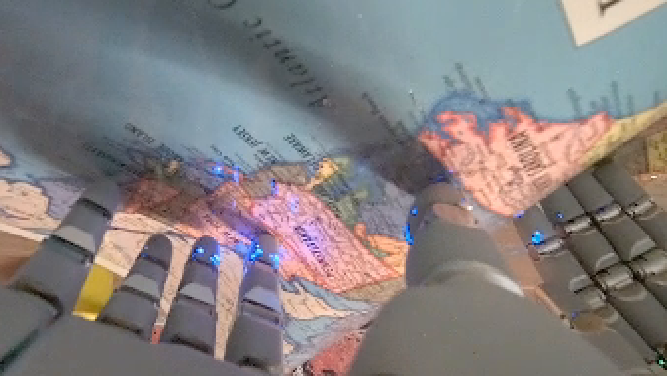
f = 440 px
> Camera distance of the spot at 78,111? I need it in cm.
12.2
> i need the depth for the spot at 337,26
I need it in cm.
11.2
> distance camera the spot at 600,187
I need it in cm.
26.8
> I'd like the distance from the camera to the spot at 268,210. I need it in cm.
15.4
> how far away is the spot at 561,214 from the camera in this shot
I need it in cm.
27.3
